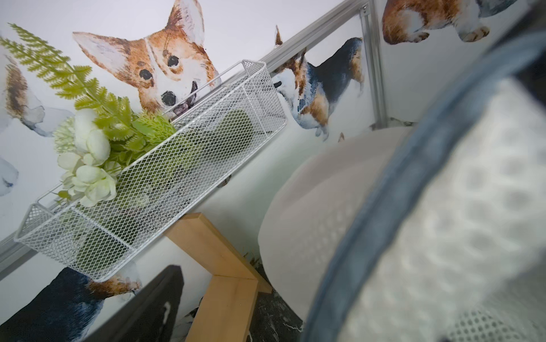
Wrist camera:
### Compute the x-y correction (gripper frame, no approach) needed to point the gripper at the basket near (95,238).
220 mm left; 98 mm down

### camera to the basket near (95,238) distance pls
244 mm

